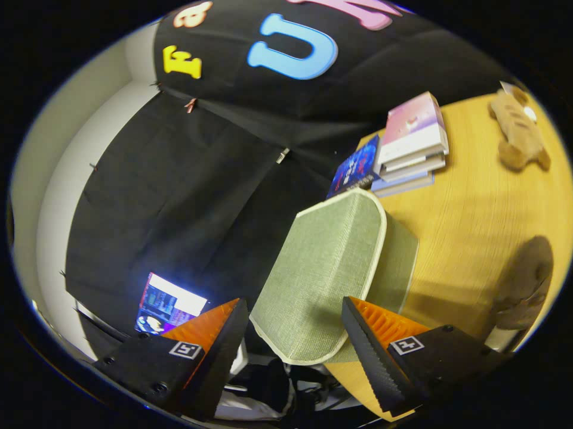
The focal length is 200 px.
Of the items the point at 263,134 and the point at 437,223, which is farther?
the point at 263,134

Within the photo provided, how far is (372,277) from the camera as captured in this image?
0.700ft

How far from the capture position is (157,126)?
3.057 ft

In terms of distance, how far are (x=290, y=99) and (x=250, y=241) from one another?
2.728ft

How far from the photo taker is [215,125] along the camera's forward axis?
103.5 centimetres

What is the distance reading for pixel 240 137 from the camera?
1067 millimetres

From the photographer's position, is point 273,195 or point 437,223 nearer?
point 437,223

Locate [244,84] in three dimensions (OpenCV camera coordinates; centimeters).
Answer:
(-21.2, -72.4, 72.8)

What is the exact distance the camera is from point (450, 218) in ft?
0.827

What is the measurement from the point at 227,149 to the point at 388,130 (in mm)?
886

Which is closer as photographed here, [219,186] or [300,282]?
[300,282]

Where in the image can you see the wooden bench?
(476, 208)

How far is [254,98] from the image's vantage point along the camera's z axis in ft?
2.685

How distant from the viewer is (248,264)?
39.20 inches

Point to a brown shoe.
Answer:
(526,283)

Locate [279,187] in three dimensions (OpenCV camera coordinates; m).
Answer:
(-0.043, -0.171, 1.088)

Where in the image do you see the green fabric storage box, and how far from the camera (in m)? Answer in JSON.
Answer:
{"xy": [326, 268], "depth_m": 0.220}

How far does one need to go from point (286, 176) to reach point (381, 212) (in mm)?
906

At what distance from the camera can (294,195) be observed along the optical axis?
3.622 feet

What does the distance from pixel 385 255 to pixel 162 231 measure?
1023 millimetres
